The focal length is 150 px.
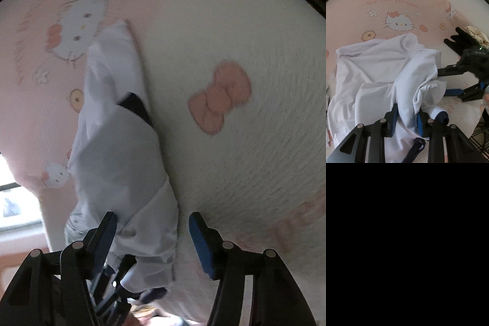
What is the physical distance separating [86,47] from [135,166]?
35.3 centimetres

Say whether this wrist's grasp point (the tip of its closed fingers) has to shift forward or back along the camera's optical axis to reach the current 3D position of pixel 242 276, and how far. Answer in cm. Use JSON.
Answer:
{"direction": "back", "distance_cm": 7.9}

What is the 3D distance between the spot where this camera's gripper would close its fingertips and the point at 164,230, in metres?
0.022

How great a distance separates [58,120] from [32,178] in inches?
13.72

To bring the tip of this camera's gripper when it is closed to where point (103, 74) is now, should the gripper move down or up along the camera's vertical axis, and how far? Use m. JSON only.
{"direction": "up", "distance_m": 0.162}

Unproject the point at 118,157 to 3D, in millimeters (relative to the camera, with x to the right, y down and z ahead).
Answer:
(-34, -4, 117)

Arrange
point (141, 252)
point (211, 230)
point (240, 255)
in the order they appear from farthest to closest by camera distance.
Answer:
point (141, 252)
point (211, 230)
point (240, 255)

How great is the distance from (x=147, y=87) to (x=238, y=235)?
0.172 metres

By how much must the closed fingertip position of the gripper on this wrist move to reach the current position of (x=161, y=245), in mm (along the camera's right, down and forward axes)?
(5, 33, 1)

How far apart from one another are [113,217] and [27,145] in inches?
22.00

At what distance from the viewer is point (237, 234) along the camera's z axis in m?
0.104

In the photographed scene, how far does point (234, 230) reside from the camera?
0.346 ft

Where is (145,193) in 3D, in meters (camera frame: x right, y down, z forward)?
(-0.014, 0.025, 0.126)

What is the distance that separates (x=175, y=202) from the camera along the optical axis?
144 mm

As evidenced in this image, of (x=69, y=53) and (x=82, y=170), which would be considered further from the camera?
(x=69, y=53)

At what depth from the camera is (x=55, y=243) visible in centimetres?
46.8

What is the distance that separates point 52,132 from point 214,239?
1.675 feet

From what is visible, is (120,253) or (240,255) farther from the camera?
(120,253)

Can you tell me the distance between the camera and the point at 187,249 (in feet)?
0.491

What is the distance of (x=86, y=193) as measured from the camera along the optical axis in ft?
0.391

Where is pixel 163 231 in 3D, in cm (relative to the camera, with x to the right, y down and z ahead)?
(0.1, 6.2, 13.1)

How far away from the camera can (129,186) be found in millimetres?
119

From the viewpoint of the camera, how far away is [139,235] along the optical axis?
0.120 m

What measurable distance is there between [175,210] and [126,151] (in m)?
0.073

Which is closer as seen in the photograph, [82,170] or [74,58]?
[82,170]

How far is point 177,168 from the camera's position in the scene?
0.147 m

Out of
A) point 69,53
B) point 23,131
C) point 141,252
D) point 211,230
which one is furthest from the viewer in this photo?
point 23,131
